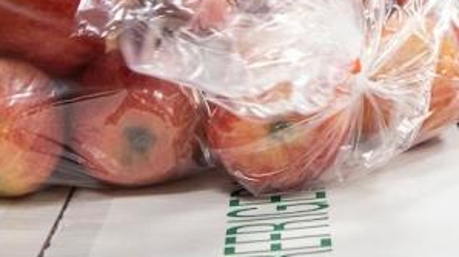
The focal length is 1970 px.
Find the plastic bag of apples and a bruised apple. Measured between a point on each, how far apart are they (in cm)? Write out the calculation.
Plastic bag of apples: pixel (139, 59), depth: about 103.4 cm
Bruised apple: pixel (278, 145), depth: about 104.2 cm
Offset across the image: about 8.7 cm
Depth offset = 104.2 - 103.4 = 0.8 cm
Straight-line distance = sqrt(offset across the image^2 + depth offset^2) = sqrt(8.7^2 + 0.8^2) = 8.7 cm
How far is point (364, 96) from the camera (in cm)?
106.9
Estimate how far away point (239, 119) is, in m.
1.044
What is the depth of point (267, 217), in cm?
102.4
